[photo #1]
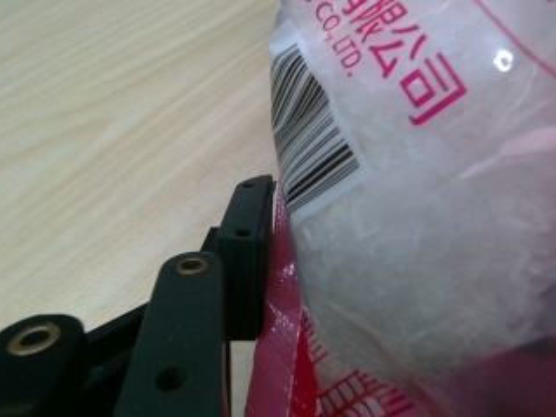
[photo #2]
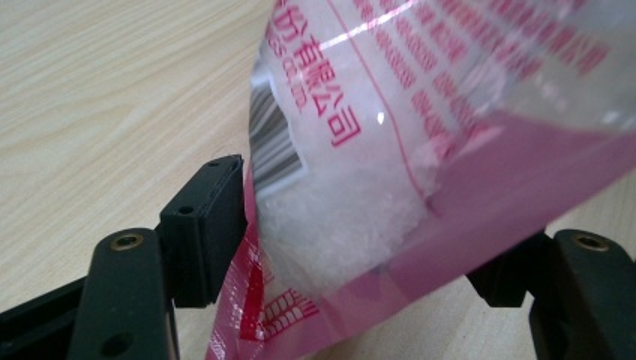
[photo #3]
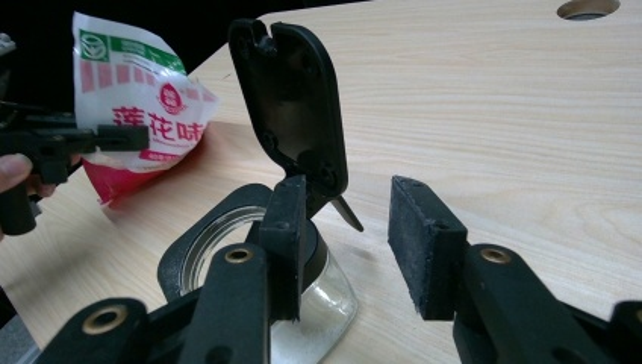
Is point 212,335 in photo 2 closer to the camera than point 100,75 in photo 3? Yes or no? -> Yes.
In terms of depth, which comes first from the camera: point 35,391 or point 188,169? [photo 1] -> Point 35,391.
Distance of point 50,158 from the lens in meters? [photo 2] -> 0.153 m.
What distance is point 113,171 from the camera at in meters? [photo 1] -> 0.161 m.
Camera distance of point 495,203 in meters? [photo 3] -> 0.221 m.
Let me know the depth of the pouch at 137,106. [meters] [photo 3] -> 0.285 m.
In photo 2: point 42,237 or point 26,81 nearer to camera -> Point 42,237.
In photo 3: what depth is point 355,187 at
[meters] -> 0.274 m.
